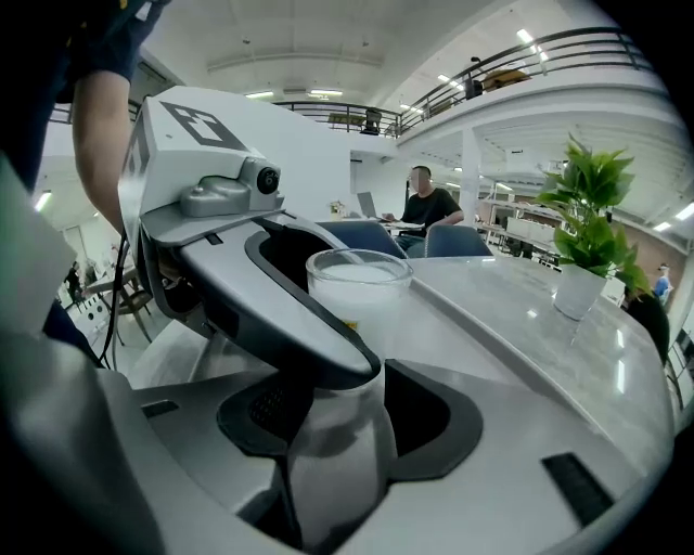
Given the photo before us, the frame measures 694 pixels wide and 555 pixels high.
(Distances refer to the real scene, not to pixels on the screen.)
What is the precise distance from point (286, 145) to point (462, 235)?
2.895 metres

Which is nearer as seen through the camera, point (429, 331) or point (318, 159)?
point (429, 331)

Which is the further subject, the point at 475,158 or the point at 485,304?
the point at 475,158

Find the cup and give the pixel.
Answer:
[357,287]

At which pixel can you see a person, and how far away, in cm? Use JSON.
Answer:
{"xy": [424, 199], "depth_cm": 142.0}

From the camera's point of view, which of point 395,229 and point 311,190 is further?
point 311,190

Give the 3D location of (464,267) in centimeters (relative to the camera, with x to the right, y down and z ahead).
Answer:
(32.2, -3.0, 38.8)

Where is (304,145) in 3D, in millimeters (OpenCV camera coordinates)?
(-686, -2183, 2230)

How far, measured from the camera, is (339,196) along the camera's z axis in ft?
9.119

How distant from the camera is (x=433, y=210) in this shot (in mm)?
1358

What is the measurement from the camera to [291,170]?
2343mm

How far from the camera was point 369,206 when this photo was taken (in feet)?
4.389

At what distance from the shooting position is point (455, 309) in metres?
0.188

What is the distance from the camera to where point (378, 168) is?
16.168 ft

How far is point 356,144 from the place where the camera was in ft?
11.904

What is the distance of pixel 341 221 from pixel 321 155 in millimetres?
2693

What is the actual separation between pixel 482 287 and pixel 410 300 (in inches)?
7.61

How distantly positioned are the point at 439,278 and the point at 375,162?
600.0 cm

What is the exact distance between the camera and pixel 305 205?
2.663 metres
